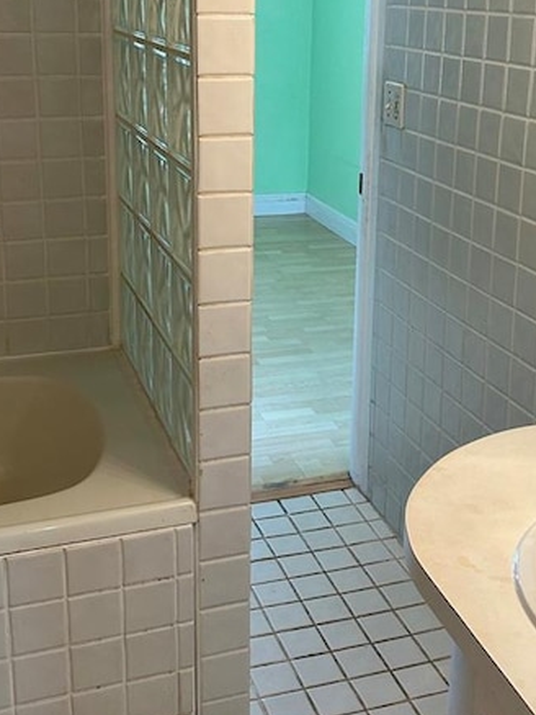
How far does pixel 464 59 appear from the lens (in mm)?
2060

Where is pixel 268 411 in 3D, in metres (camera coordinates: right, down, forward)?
(0.00, 0.17, 3.38)

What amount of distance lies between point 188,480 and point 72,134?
0.94 metres

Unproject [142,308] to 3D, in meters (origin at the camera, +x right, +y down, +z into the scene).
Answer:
(-0.28, -0.11, 2.26)

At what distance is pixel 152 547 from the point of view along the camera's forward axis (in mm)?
1855

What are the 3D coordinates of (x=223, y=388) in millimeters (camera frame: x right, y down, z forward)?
(-77, 51, 1776)

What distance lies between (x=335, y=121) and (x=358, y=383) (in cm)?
287

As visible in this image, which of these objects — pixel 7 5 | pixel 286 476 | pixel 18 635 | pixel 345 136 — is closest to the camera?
pixel 18 635

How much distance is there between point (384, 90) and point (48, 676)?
4.99 feet

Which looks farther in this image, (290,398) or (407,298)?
(290,398)

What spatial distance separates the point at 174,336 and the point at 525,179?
0.74 meters

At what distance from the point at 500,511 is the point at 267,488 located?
1685 mm

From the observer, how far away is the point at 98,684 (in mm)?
1924

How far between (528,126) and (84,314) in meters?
1.22

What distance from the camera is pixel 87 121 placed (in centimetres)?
238

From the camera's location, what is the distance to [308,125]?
579cm

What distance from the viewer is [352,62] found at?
16.5 ft

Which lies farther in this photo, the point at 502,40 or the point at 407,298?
the point at 407,298

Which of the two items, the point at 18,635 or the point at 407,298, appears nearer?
the point at 18,635

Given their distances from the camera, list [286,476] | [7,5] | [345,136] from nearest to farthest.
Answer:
[7,5]
[286,476]
[345,136]

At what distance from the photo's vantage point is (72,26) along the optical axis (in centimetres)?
230

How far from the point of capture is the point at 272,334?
406 cm

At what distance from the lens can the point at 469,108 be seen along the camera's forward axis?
6.76 ft
